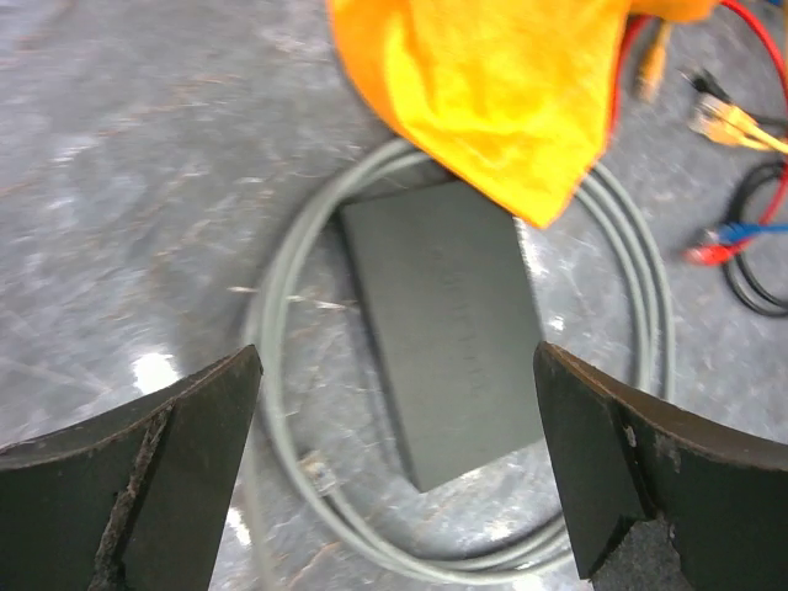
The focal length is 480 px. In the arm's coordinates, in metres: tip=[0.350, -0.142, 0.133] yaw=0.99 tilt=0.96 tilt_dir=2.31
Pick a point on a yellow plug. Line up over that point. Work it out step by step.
Yellow plug: pixel (653, 67)
Going straight down, the gripper lands at: (326, 339)
Gap right in the picture ≈ 0.228 m
Gap up in the picture ≈ 0.185 m
Picture right, in the arm's axes = (cos(yaw), sin(yaw)) = (cos(0.99), sin(0.99)) = (0.549, 0.836)
Picture up, in the arm's axes = (-sin(yaw), cos(yaw)) = (-0.836, 0.549)
Move = gap right * picture right + gap up * picture up = 0.228 * (0.549, 0.836) + 0.185 * (-0.836, 0.549) = (-0.029, 0.292) m
Goal = tip + move = (0.350, -0.142) + (-0.029, 0.292) = (0.321, 0.150) m
Length of the move = sqrt((-0.029)^2 + 0.292^2) = 0.293 m
Lined up already (within 0.02 m)? 0.293 >= 0.02, so no
